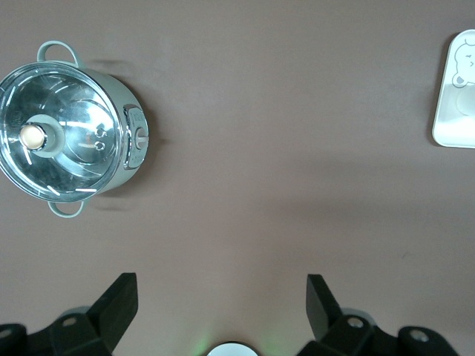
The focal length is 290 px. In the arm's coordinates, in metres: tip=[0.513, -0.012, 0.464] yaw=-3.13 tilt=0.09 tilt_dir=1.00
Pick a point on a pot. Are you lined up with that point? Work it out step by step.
Pot: at (63, 141)
Going straight down, the gripper lands at: (246, 174)
Offset right in the picture ≈ -0.292 m
Offset up in the picture ≈ 0.081 m
Picture right, in the arm's axes = (cos(yaw), sin(yaw)) = (cos(-3.13), sin(-3.13)) = (-1.000, -0.012)
Picture up, in the arm's axes = (-sin(yaw), cos(yaw)) = (0.012, -1.000)
Move = offset right * picture right + offset up * picture up = -0.292 * (-1.000, -0.012) + 0.081 * (0.012, -1.000) = (0.293, -0.077) m
Target = tip + move = (0.513, -0.012) + (0.293, -0.077) = (0.806, -0.089) m
Length of the move = sqrt(0.293^2 + (-0.077)^2) = 0.303 m
Lined up (within 0.02 m)? 0.303 >= 0.02, so no
